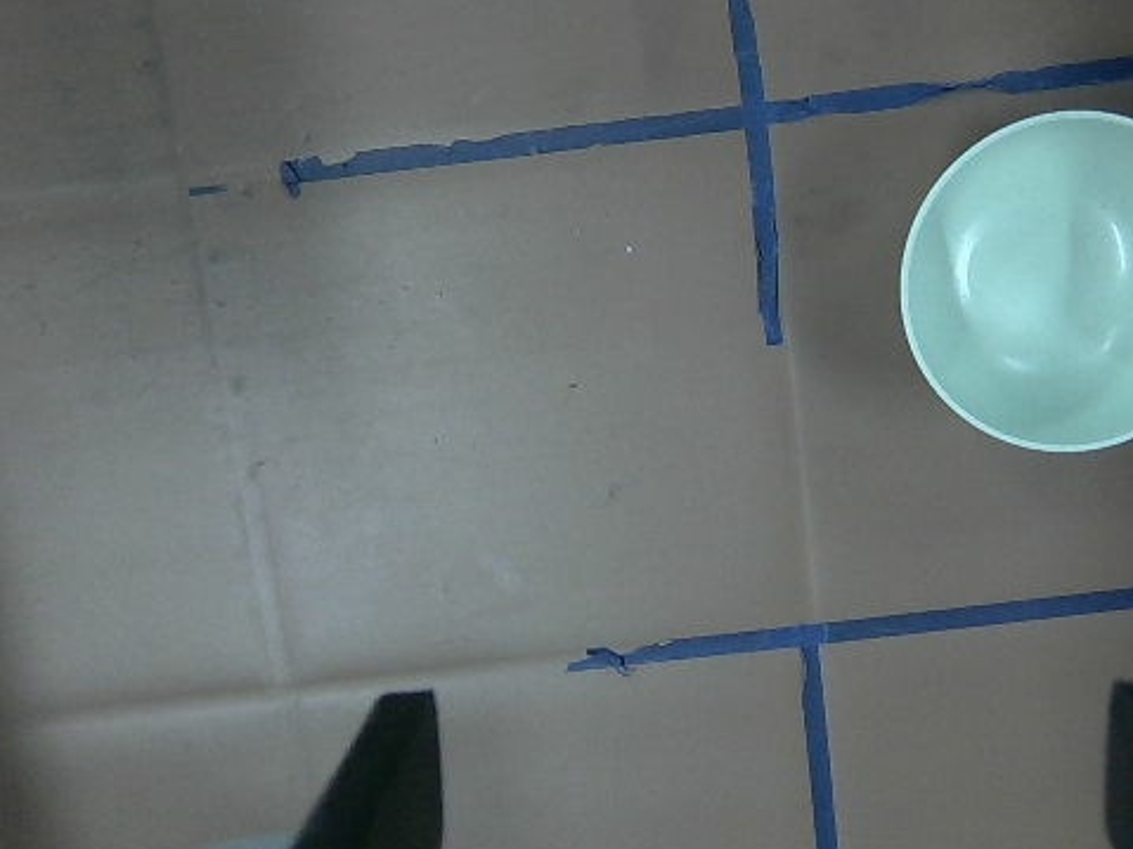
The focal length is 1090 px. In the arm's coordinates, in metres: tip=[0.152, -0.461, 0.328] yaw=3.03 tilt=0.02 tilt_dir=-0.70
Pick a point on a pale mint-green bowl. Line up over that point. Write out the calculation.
Pale mint-green bowl: at (1072, 282)
Going straight down, the gripper lands at: (727, 383)
Gap right in the image: about 0.153 m
Gap up in the image: about 0.044 m
Image right, in the arm's axes = (cos(yaw), sin(yaw)) = (cos(3.03), sin(3.03)) = (-0.994, 0.111)
Image up, in the arm's axes = (-sin(yaw), cos(yaw)) = (-0.111, -0.994)
Move = gap right * image right + gap up * image up = 0.153 * (-0.994, 0.111) + 0.044 * (-0.111, -0.994) = (-0.157, -0.027) m
Goal = tip + move = (0.152, -0.461) + (-0.157, -0.027) = (-0.005, -0.488) m
Length of the move = sqrt((-0.157)^2 + (-0.027)^2) = 0.159 m
Lined up before the move (within 0.02 m)? 0.159 >= 0.02, so no
